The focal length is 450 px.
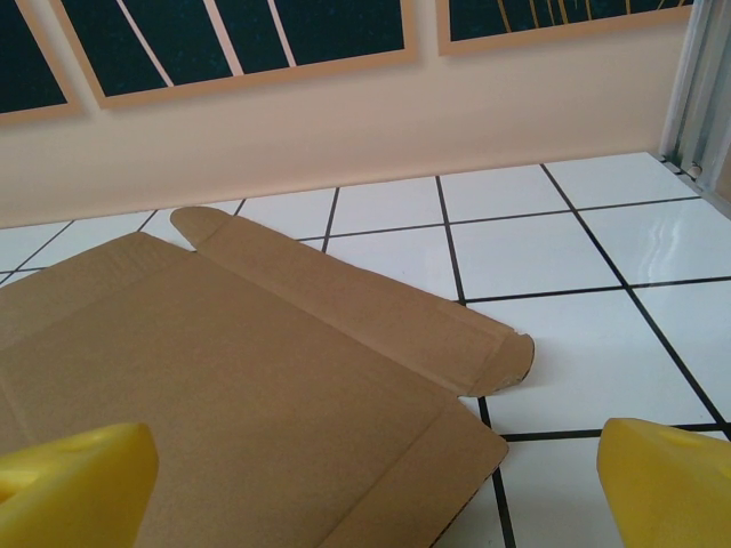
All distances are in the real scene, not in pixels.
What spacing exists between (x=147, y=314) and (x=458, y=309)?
8.60 inches

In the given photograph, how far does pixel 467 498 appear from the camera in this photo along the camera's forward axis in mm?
183

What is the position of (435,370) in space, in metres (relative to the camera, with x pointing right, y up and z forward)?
(0.038, -0.049, 0.242)

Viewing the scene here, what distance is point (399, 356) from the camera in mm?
254

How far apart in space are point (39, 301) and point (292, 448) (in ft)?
0.893

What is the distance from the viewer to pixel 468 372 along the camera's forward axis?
23.7 cm

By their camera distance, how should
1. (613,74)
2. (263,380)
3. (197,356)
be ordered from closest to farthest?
(263,380) → (197,356) → (613,74)

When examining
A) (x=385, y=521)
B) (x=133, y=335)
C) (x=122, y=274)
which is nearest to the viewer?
(x=385, y=521)

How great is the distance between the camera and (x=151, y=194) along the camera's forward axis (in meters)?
0.509

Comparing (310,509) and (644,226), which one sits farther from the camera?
(644,226)

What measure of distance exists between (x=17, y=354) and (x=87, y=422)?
0.108 m

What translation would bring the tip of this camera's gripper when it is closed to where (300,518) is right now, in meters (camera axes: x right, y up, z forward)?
(-0.029, -0.066, 0.094)

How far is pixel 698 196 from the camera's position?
343 mm

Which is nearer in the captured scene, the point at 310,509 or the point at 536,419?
the point at 310,509

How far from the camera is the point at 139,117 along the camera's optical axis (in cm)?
46.6

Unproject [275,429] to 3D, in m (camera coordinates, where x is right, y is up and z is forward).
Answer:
(-0.045, -0.076, 0.226)

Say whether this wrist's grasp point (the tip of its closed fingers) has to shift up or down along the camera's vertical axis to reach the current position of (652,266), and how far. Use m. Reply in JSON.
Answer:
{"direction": "up", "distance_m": 0.042}

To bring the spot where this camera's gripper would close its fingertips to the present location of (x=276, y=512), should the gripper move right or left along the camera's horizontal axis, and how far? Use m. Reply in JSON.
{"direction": "left", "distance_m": 0.040}

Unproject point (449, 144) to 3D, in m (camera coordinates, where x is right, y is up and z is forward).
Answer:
(0.087, 0.138, 0.464)

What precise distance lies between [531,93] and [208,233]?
334mm

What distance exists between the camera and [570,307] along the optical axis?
0.266 m

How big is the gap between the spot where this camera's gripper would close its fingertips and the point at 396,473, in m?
0.116

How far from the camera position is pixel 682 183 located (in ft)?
1.194

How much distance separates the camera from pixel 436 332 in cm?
26.4

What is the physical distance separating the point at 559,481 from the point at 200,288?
26.9 centimetres

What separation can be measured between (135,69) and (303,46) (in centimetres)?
17.0

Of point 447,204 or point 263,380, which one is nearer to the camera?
point 263,380
